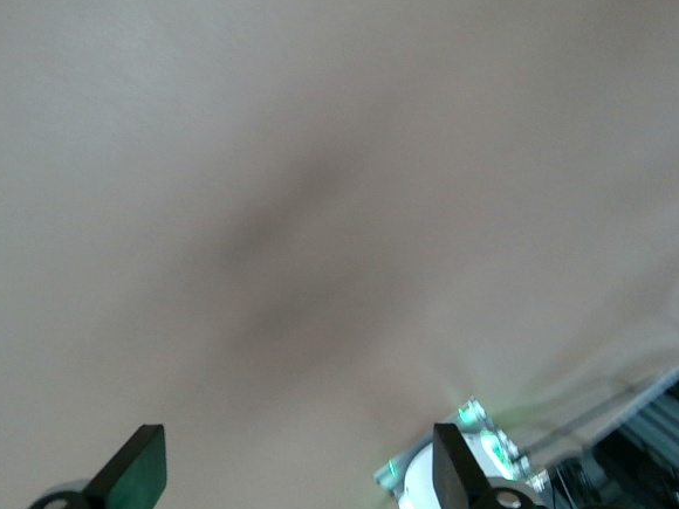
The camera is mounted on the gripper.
Depth estimate for the surface at column 67, row 69, please. Reply in plain English. Measured from the camera, the surface at column 67, row 69 is 40.4 cm away.
Which lies at the greater depth: the surface at column 388, row 323 or the surface at column 532, row 452? Reply in plain English. Of the surface at column 388, row 323 and the surface at column 532, row 452, the one sitting further away is the surface at column 532, row 452.
Find the distance between the surface at column 122, row 357 and the camera. Reply in plain English. The scene depth at the surface at column 122, row 357 is 51.0 cm.
Tell me the distance between the camera and the surface at column 286, row 13. Reply in plain English. In this image, the depth of the surface at column 286, row 13 is roughly 43.7 cm.
The surface at column 265, row 294 or the surface at column 591, row 385, which one's closer? Reply in plain English. When the surface at column 591, row 385 and the surface at column 265, row 294 are compared by distance to the camera, the closer is the surface at column 265, row 294.
How far is the surface at column 265, row 294 away from the surface at column 388, row 323? Reply in plain English. The distance from the surface at column 265, row 294 to the surface at column 388, row 323 is 16.8 cm.
